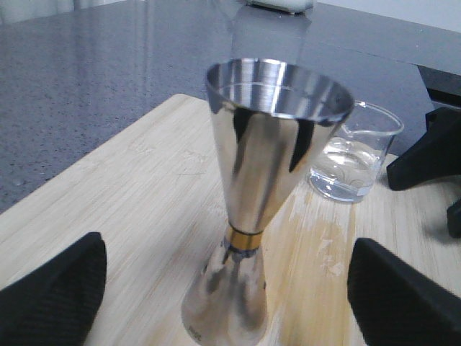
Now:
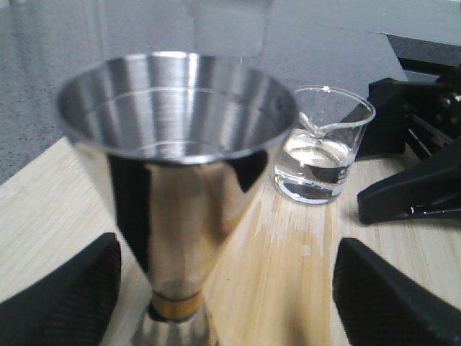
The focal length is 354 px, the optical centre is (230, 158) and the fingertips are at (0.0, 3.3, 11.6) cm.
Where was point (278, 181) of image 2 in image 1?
[312, 180]
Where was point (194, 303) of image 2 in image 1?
[256, 240]
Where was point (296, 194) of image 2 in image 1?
[326, 192]
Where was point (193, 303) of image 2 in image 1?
[256, 240]
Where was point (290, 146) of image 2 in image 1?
[327, 150]
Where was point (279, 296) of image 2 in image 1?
[307, 269]
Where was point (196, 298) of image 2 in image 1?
[258, 236]
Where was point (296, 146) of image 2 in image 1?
[331, 150]
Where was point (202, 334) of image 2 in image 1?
[258, 272]
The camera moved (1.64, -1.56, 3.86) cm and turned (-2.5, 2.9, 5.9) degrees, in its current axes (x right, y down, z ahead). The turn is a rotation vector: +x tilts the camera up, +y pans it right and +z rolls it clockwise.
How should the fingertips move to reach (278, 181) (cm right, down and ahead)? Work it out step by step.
In image 1: (312, 180)
Lens distortion: small
Without the rotation = (312, 180) rotated by (2.5, -2.9, -5.9) degrees = (294, 157)
Disparity in y = 157 - 181 = -24 px
Pixels from centre = 157 - 158 = -1 px
Depth = (focal length * move down - pixels from centre * move ahead) / disparity = (354 * (-1.56) - (-1) * 3.86) / (-24) = (-552.24 - (-3.86)) / (-24) = -548.38 / (-24) = 22.8 cm
Right of the camera = (x - centre x) * depth / focal length = (278 - 230) * 22.8 / 354 = 3.1 cm
Down from the camera = (y - centre y) * depth / focal length = (181 - 158) * 22.8 / 354 = 1.5 cm
Offset = (right, down, depth) - fingertips = (3.1, 1.5, 22.8) - (0.0, 3.3, 11.6) = (3.1, -1.8, 11.2) cm
Between the fingers? no
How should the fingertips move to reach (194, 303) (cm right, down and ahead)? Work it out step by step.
In image 1: (256, 240)
Lens distortion: small
Without the rotation = (256, 240) rotated by (2.5, -2.9, -5.9) degrees = (245, 222)
Disparity in y = 222 - 303 = -81 px
Pixels from centre = 222 - 158 = 64 px
Depth = (focal length * move down - pixels from centre * move ahead) / disparity = (354 * (-1.56) - 64 * 3.86) / (-81) = (-552.24 - 247.04) / (-81) = -799.28 / (-81) = 9.9 cm
Right of the camera = (x - centre x) * depth / focal length = (194 - 230) * 9.9 / 354 = -1.0 cm
Down from the camera = (y - centre y) * depth / focal length = (303 - 158) * 9.9 / 354 = 4.1 cm
Offset = (right, down, depth) - fingertips = (-1.0, 4.1, 9.9) - (0.0, 3.3, 11.6) = (-1.0, 0.8, -1.7) cm
Between the fingers? yes
